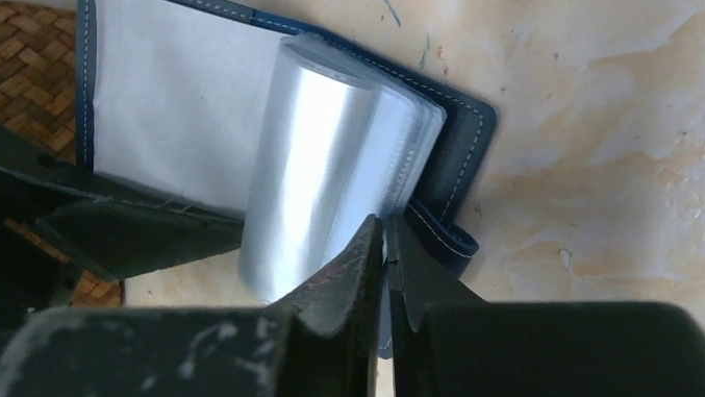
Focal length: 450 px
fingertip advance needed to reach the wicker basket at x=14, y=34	10.5 cm.
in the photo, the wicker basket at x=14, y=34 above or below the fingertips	Above.
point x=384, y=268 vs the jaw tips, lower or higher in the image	Lower.
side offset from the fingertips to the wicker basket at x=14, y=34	Left by 18.2 cm.
